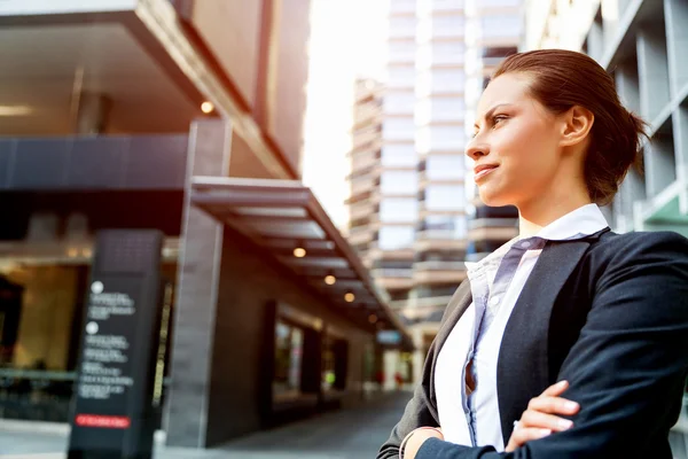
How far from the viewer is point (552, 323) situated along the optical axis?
105 centimetres

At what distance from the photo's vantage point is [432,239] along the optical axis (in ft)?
194

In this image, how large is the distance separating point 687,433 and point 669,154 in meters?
4.46

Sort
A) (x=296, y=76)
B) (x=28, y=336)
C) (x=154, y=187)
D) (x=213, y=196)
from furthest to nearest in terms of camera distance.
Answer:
1. (x=296, y=76)
2. (x=28, y=336)
3. (x=154, y=187)
4. (x=213, y=196)

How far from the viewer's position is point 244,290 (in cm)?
1210

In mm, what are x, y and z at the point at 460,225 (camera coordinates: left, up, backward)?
(-10877, 375, -58750)

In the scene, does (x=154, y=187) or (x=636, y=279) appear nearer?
(x=636, y=279)

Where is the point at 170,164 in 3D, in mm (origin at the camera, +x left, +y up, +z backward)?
(3161, 1179, -11438)

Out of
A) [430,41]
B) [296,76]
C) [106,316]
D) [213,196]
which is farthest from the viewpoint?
[430,41]

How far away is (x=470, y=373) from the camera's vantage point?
1.21 meters

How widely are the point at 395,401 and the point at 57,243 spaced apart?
19.9m

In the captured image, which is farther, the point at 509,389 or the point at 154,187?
the point at 154,187

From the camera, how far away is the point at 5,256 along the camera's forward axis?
49.2 ft

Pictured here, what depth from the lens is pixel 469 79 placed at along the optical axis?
59.5 meters

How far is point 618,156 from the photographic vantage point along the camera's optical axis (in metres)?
1.33

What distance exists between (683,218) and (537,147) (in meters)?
9.61

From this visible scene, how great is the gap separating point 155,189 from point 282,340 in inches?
200

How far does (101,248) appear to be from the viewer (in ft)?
24.1

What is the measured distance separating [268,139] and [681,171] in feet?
33.0

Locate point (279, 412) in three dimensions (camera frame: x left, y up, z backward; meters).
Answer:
(1.45, -4.09, -14.06)

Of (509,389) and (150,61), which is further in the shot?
(150,61)

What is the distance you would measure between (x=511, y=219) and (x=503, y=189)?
57822 mm

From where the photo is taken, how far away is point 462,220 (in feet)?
193
